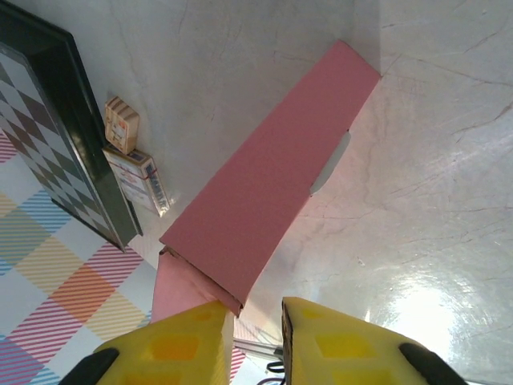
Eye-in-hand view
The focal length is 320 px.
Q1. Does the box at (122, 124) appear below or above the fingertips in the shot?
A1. above

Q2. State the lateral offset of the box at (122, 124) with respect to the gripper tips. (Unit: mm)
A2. left 124 mm

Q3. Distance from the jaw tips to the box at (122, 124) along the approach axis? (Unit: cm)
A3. 22.3 cm

